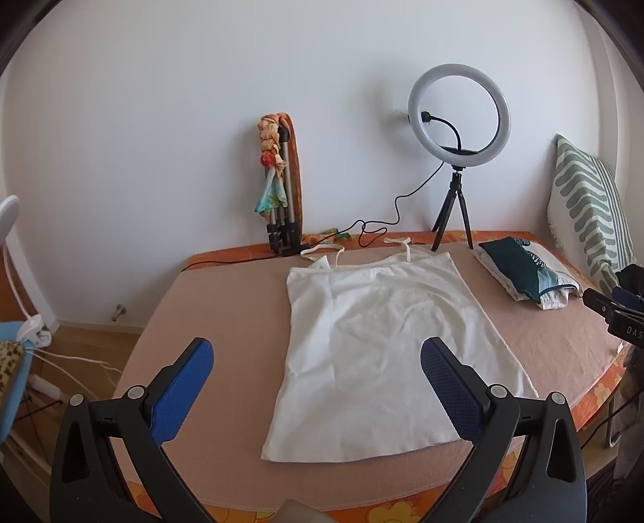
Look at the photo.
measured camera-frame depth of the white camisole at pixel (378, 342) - 341 mm
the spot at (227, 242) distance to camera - 659 mm
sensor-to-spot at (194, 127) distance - 483 mm
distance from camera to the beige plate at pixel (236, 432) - not in this picture
